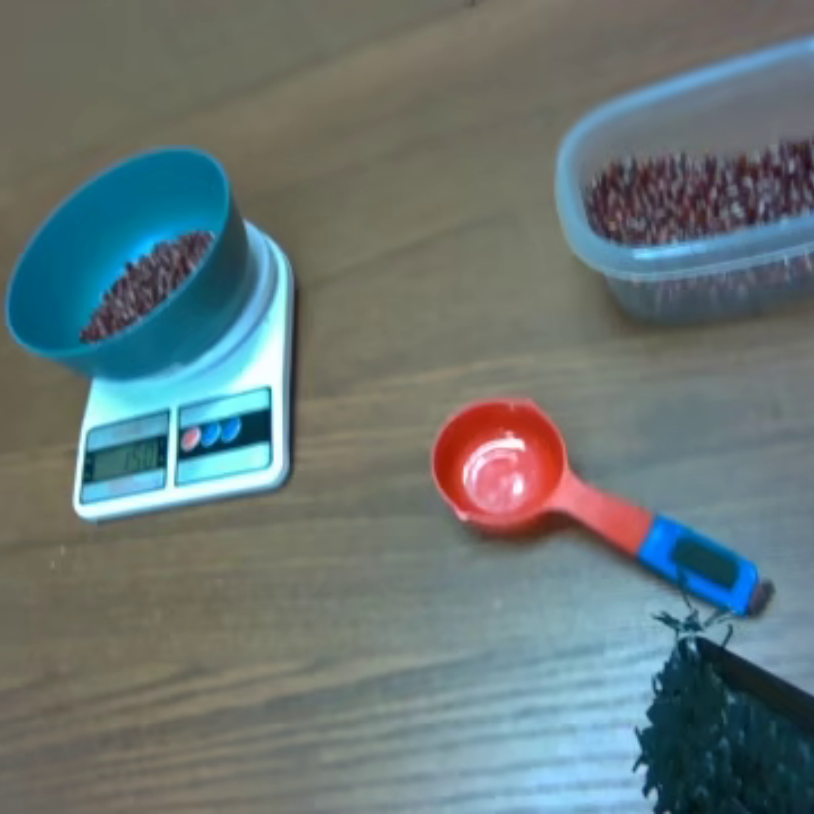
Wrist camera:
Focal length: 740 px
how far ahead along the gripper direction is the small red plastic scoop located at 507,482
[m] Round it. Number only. 0.24
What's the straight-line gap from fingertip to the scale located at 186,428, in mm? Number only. 383
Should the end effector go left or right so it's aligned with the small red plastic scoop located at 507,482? right
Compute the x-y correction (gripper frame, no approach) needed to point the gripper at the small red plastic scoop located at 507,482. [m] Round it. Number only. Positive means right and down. [0.10, 0.12]
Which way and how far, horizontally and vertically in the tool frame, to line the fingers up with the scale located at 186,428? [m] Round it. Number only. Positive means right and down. [-0.08, 0.14]
